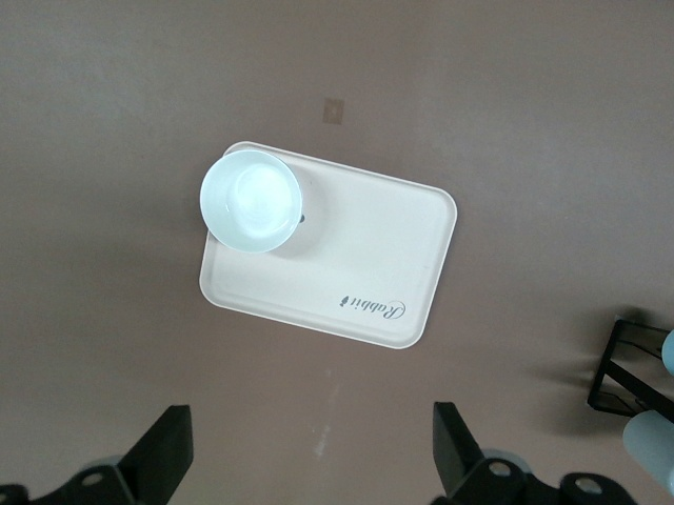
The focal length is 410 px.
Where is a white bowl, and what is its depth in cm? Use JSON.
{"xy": [251, 195], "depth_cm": 51.0}
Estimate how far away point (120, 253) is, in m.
0.55
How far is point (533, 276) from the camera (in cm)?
53.8
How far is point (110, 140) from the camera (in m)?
0.52
